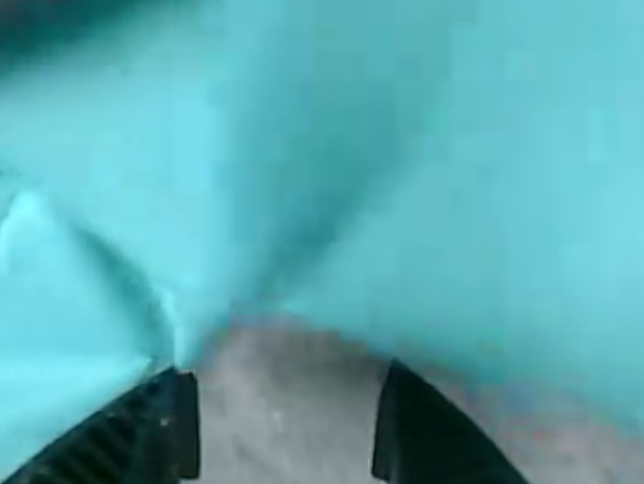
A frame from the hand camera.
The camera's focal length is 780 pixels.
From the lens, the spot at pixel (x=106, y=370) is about 0.123 m away.
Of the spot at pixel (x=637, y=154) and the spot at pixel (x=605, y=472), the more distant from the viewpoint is the spot at pixel (x=605, y=472).
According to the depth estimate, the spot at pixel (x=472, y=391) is 0.131 m from the camera.
